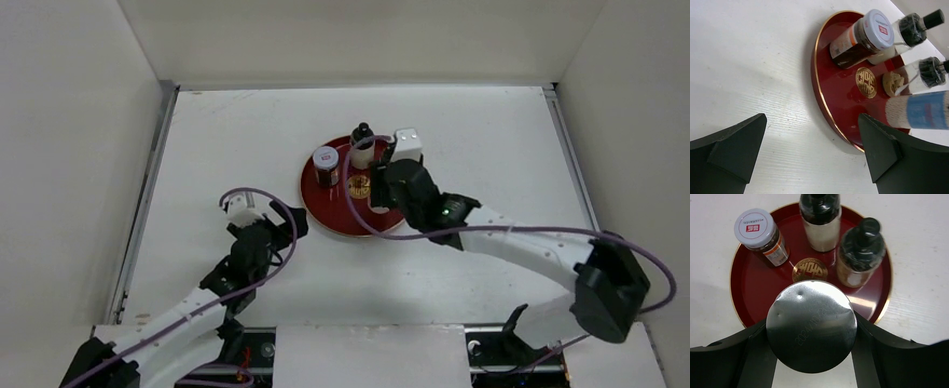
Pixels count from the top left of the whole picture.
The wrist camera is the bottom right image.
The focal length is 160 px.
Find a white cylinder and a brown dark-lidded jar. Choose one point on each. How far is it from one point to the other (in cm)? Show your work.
White cylinder: pixel (812, 325), depth ≈ 9.6 cm
Brown dark-lidded jar: pixel (776, 250), depth ≈ 26.9 cm
Offset across the image ≈ 11.5 cm
Depth offset = 26.9 − 9.6 = 17.3 cm
Total distance = √(offset across the image² + depth offset²) = √(11.5² + 17.3²) = 20.8 cm
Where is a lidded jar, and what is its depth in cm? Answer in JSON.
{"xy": [757, 232], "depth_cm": 23.3}
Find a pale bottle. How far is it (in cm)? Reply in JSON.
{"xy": [820, 222], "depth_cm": 23.1}
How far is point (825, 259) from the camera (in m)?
0.32
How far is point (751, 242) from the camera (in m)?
0.23
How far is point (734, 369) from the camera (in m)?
0.07
